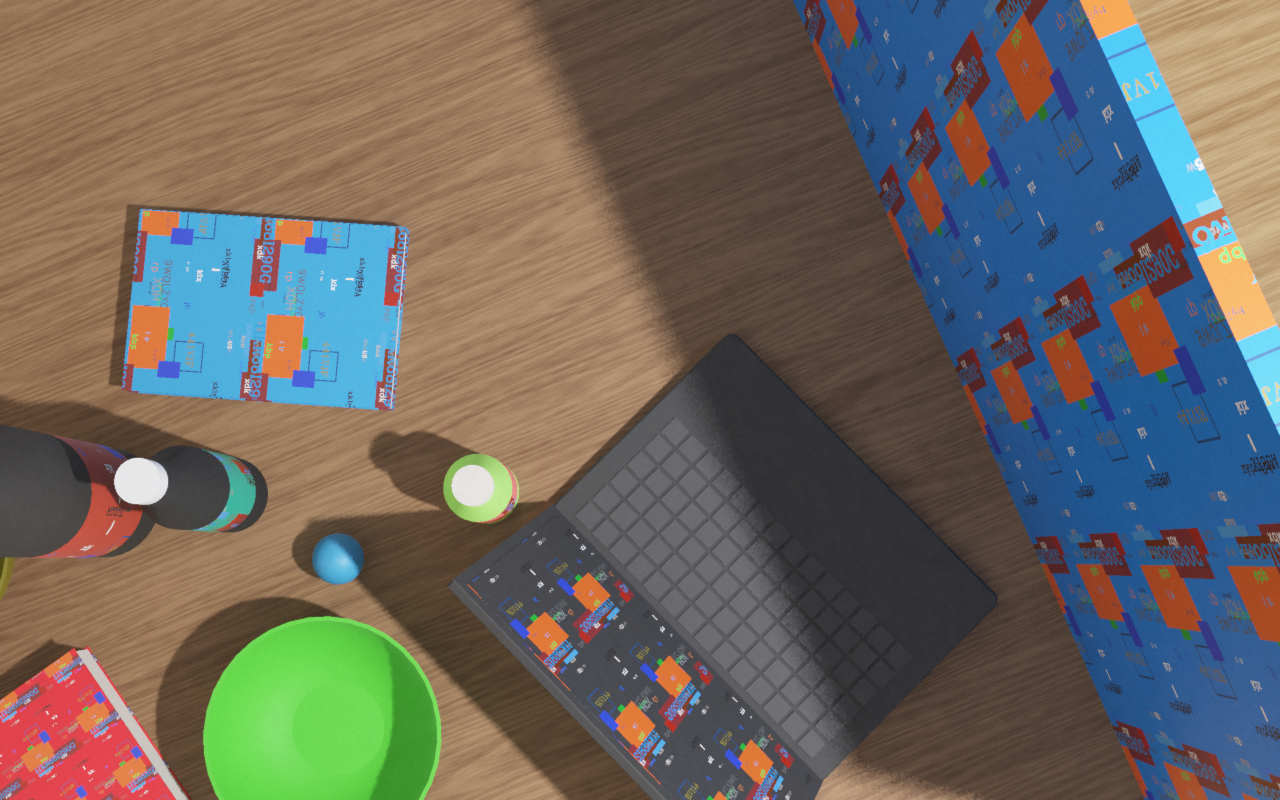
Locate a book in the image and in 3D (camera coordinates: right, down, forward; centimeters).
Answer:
[266,309], at (-29.7, -7.2, 126.4)

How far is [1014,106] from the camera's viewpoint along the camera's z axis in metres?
0.885

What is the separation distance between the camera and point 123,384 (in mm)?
1259

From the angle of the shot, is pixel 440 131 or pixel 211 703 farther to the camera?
pixel 440 131

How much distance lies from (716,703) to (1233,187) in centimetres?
138.8

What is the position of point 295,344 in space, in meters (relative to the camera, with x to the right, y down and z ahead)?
(-0.273, -0.044, 1.262)

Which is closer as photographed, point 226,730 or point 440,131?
point 226,730

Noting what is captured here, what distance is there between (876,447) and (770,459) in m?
0.087

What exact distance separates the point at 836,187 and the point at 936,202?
0.573 feet

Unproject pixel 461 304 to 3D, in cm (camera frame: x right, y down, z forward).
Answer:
(-14.4, -7.7, 128.3)

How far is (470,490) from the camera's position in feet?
3.805

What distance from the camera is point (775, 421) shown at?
1259 millimetres

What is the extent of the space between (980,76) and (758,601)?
48.5cm

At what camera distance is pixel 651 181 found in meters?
1.292

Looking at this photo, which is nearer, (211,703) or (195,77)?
(211,703)

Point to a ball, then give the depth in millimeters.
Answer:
(338, 559), 1224 millimeters

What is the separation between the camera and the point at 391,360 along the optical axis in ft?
4.133

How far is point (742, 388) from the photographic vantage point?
1262mm

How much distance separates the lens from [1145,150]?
73.4 cm
